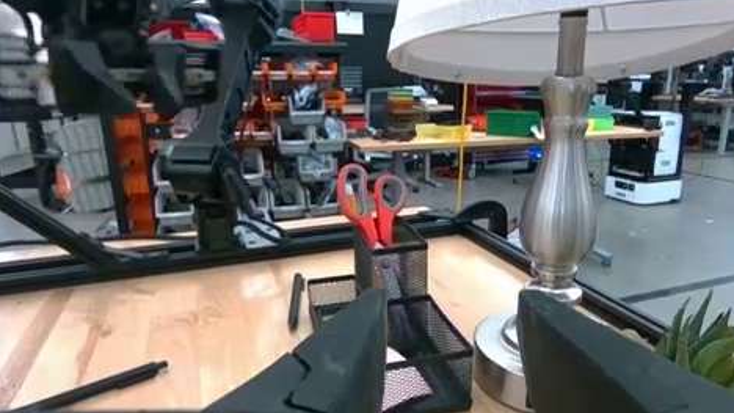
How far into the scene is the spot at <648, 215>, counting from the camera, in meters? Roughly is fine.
3.78
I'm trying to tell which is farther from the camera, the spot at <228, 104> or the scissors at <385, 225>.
spot at <228, 104>
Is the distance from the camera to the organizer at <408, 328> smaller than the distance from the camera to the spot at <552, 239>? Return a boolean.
false
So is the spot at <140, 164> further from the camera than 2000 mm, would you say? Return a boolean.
true
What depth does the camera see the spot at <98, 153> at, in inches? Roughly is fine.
100
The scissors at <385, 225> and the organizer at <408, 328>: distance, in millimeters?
109
